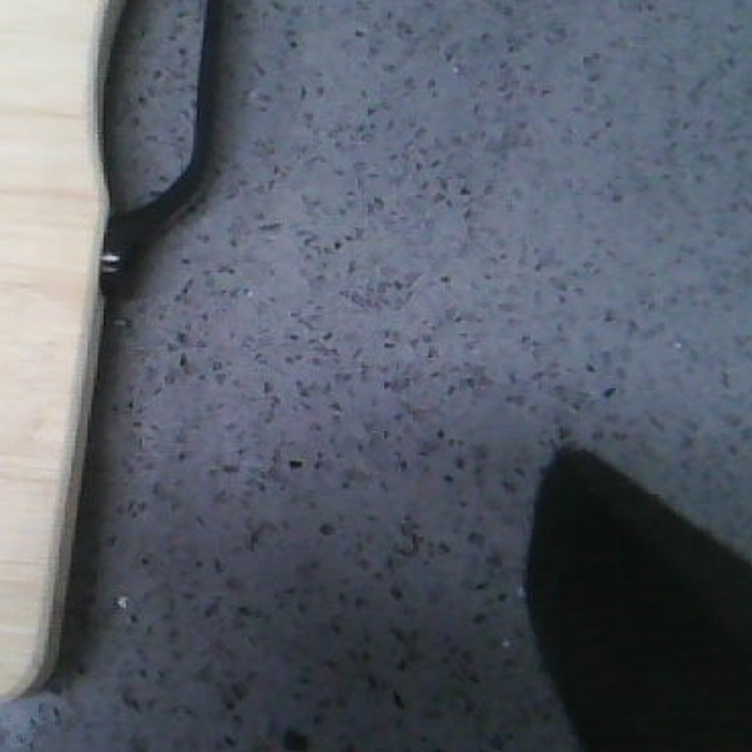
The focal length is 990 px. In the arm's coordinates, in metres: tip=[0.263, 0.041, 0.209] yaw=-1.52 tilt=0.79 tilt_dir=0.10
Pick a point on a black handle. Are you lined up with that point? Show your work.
Black handle: pixel (133, 226)
Where the gripper would land, going straight down: (262, 601)
Offset right in the image ≈ -0.024 m
Offset up in the image ≈ 0.076 m
Image right, in the arm's axes = (cos(yaw), sin(yaw)) = (cos(-1.52), sin(-1.52)) = (0.051, -0.999)
Image up, in the arm's axes = (-sin(yaw), cos(yaw)) = (0.999, 0.051)
Move = offset right * image right + offset up * image up = -0.024 * (0.051, -0.999) + 0.076 * (0.999, 0.051) = (0.075, 0.028) m
New position = tip + move = (0.263, 0.041) + (0.075, 0.028) = (0.338, 0.069) m
Distance to move = sqrt(0.075^2 + 0.028^2) = 0.080 m
Lined up (within 0.02 m)? 0.080 >= 0.02, so no
